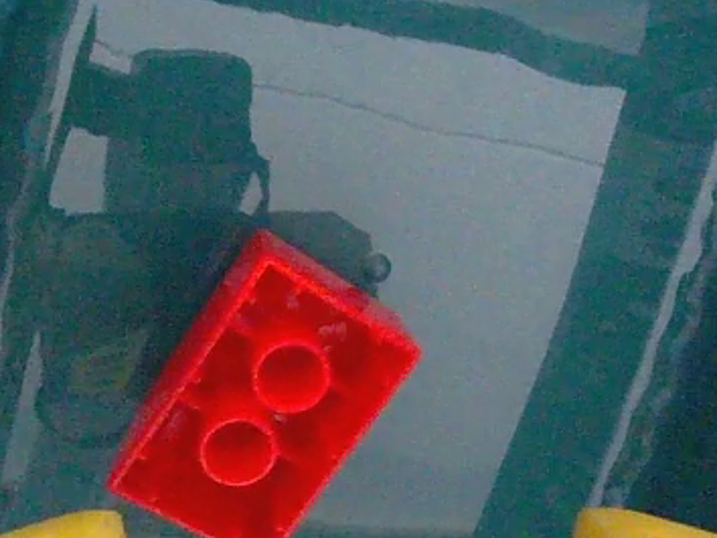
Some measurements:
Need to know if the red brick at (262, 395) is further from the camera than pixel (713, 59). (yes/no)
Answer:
no
